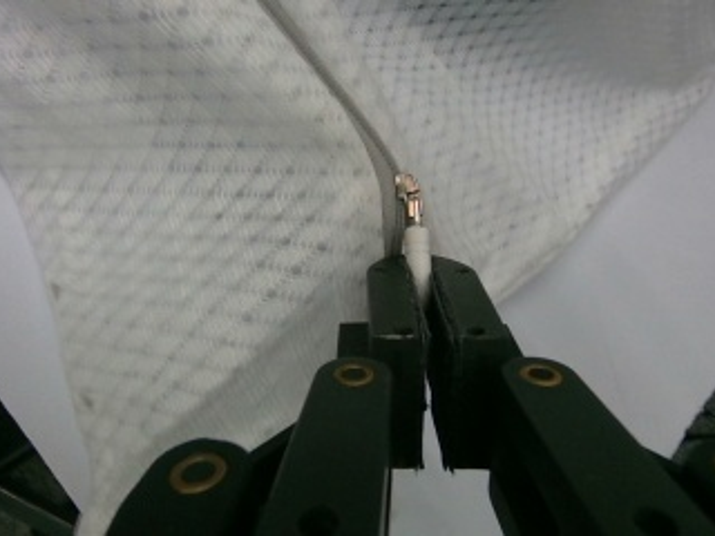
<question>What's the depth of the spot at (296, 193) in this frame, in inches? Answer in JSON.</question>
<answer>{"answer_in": 4.7}</answer>
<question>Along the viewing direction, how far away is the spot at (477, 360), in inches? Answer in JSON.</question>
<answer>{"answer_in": 2.9}</answer>
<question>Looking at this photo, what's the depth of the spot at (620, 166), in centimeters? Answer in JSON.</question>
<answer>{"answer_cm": 20.2}</answer>
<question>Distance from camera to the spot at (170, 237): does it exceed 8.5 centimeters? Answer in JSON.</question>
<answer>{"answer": true}</answer>
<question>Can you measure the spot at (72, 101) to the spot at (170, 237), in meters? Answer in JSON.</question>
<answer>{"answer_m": 0.047}</answer>
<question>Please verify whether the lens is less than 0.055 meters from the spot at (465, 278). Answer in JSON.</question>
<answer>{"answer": false}</answer>
